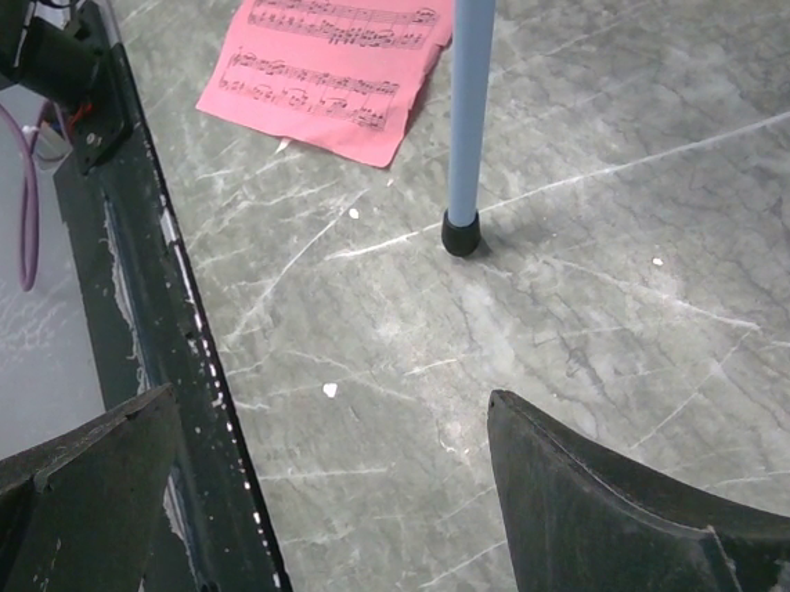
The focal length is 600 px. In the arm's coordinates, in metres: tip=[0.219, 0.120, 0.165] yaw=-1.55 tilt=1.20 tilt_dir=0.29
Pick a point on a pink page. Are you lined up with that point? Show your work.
Pink page: pixel (325, 62)
Going straight down, the gripper lands at: (538, 437)
Error right in the image: about -0.122 m
Error up in the image: about 0.251 m
Image right, in the arm's axes = (cos(yaw), sin(yaw)) = (cos(-1.55), sin(-1.55)) = (0.021, -1.000)
Image up, in the arm's axes = (-sin(yaw), cos(yaw)) = (1.000, 0.021)
Move = error right * image right + error up * image up = -0.122 * (0.021, -1.000) + 0.251 * (1.000, 0.021) = (0.248, 0.127) m
Goal = tip + move = (0.219, 0.120) + (0.248, 0.127) = (0.467, 0.247) m
Length of the move = sqrt(0.248^2 + 0.127^2) = 0.279 m
Lined up (within 0.02 m)? 0.279 >= 0.02, so no
